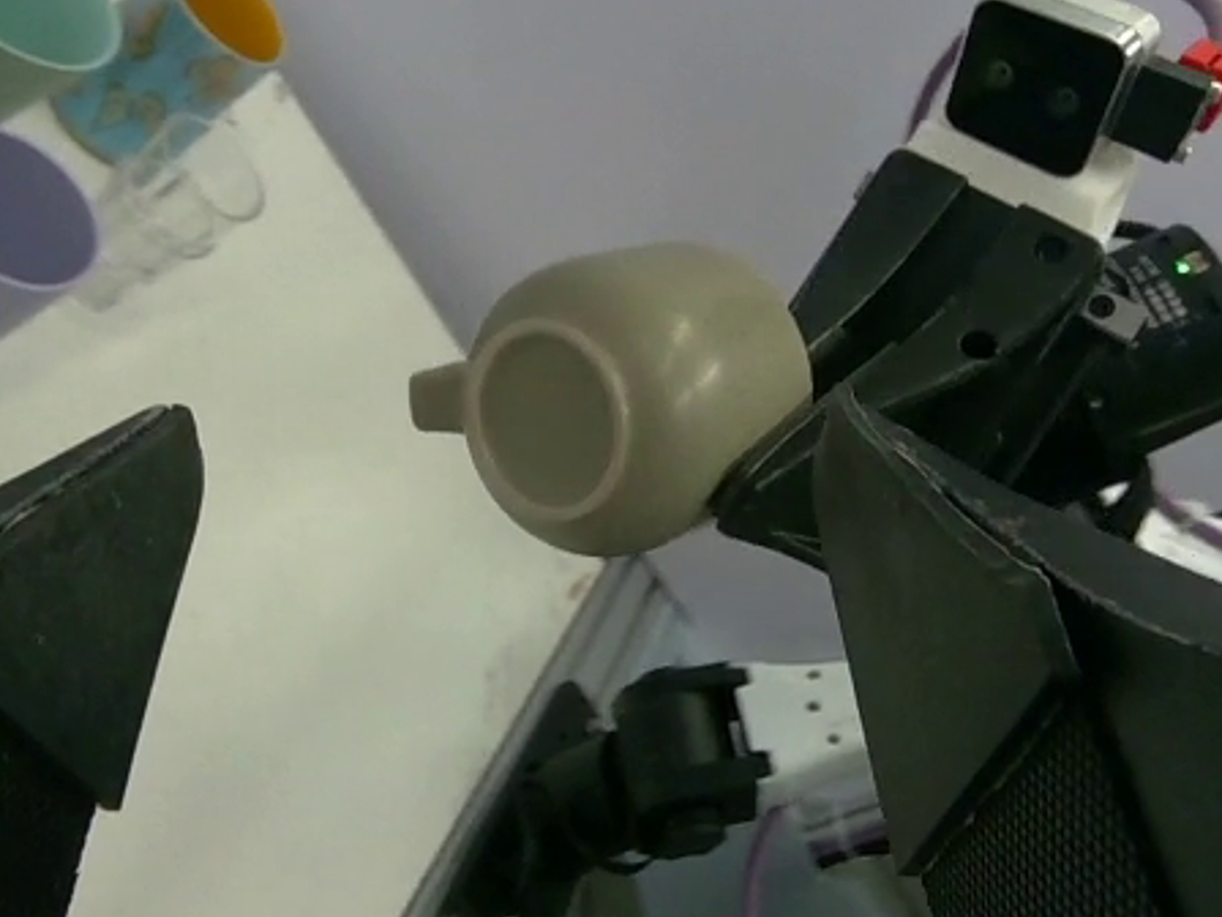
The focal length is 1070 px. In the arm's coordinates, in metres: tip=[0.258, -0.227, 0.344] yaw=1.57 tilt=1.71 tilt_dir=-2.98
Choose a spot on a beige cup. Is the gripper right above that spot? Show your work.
Beige cup: at (620, 377)
Going straight down, the gripper lands: below the picture
Offset right in the picture ≈ 0.033 m
Offset up in the picture ≈ 0.052 m
Picture right, in the arm's axes = (cos(yaw), sin(yaw)) = (cos(1.57), sin(1.57)) = (0.001, 1.000)
Picture up, in the arm's axes = (-sin(yaw), cos(yaw)) = (-1.000, 0.001)
Move = offset right * picture right + offset up * picture up = 0.033 * (0.001, 1.000) + 0.052 * (-1.000, 0.001) = (-0.052, 0.033) m
Target = tip + move = (0.258, -0.227) + (-0.052, 0.033) = (0.206, -0.194) m
Length of the move = sqrt((-0.052)^2 + 0.033^2) = 0.062 m
Lined up (within 0.02 m)? 0.062 >= 0.02, so no
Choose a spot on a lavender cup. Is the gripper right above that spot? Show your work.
Lavender cup: at (6, 219)
Going straight down, the gripper lands: below the picture
Offset right in the picture ≈ -0.045 m
Offset up in the picture ≈ 0.281 m
Picture right, in the arm's axes = (cos(yaw), sin(yaw)) = (cos(1.57), sin(1.57)) = (0.001, 1.000)
Picture up, in the arm's axes = (-sin(yaw), cos(yaw)) = (-1.000, 0.001)
Move = offset right * picture right + offset up * picture up = -0.045 * (0.001, 1.000) + 0.281 * (-1.000, 0.001) = (-0.281, -0.045) m
Target = tip + move = (0.258, -0.227) + (-0.281, -0.045) = (-0.023, -0.272) m
Length of the move = sqrt((-0.281)^2 + (-0.045)^2) = 0.285 m
Lined up (within 0.02 m)? 0.285 >= 0.02, so no
